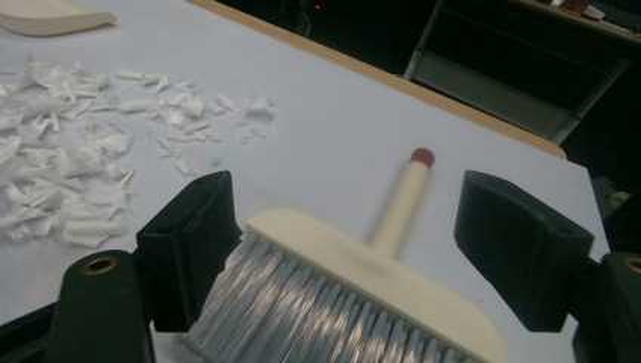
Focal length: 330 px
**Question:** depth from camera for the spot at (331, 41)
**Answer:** Somewhere near 1864 millimeters.

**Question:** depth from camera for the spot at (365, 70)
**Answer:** Somewhere near 512 millimeters.

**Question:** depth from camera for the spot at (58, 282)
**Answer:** Somewhere near 169 millimeters.

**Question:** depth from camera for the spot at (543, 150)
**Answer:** Somewhere near 399 millimeters.

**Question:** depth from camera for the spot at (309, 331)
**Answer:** Somewhere near 173 millimeters.

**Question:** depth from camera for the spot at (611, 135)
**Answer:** Somewhere near 1335 millimeters.

